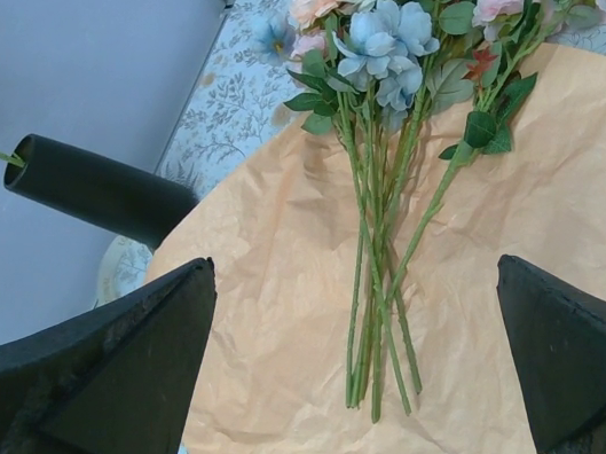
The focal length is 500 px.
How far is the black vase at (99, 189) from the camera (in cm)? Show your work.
Actual size ≈ 8.2 cm
Edge pixels: (87, 221), (111, 159)
Size in pixels = √((111 - 87)² + (221 - 159)²) = 66 px
Depth = focal length · actual size / size in pixels = 500 · 8.2 / 66 = 62.1 cm
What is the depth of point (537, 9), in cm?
42.3
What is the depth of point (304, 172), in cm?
55.8
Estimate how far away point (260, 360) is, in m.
0.517
